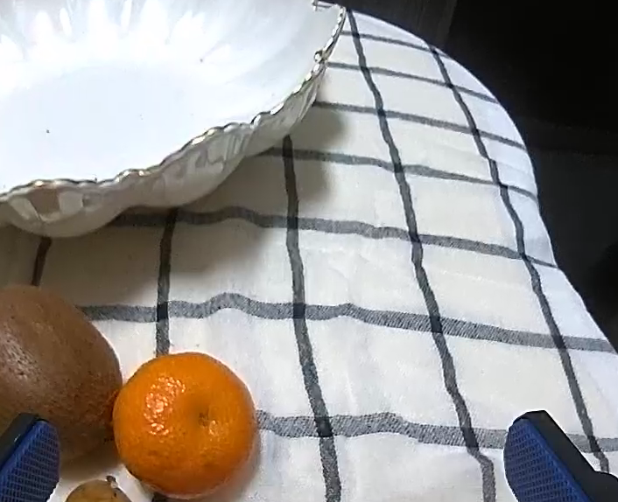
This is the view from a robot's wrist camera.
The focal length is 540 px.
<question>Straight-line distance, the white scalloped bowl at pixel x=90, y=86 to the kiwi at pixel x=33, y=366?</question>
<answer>21.9 cm</answer>
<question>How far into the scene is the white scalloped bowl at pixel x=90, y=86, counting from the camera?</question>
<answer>30.9 cm</answer>
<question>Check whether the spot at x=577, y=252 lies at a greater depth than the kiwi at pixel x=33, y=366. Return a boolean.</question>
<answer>true</answer>
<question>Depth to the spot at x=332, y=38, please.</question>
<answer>25.7 cm</answer>
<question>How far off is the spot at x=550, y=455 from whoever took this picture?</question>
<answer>8.8 cm</answer>
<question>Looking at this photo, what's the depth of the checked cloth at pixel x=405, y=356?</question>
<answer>22.0 cm</answer>
